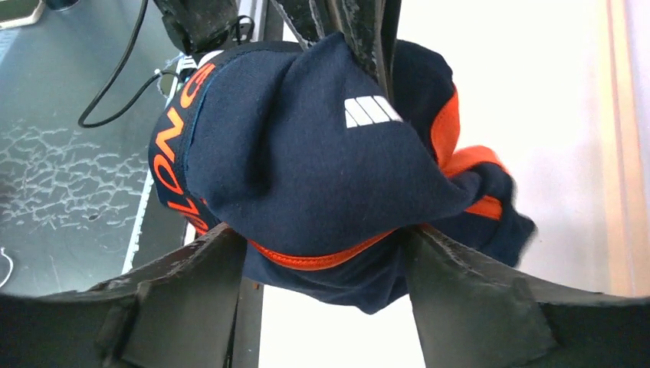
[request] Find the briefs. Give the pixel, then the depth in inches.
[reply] <306, 169>, 4 inches
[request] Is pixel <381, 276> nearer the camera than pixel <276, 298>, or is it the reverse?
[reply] Pixel <381, 276>
